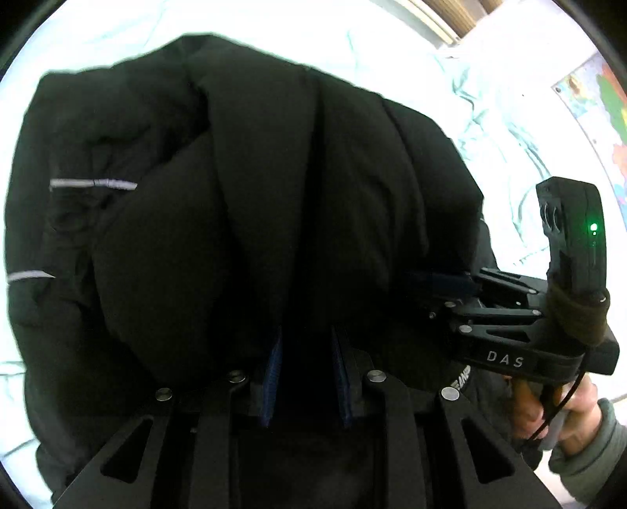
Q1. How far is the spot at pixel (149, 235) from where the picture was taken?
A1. 0.066 m

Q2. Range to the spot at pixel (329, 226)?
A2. 0.094 m

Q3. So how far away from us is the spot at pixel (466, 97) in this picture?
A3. 0.443 m

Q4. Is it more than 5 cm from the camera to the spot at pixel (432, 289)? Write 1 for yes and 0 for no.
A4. 1

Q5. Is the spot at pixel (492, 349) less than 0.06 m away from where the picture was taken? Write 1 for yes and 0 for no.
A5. 0

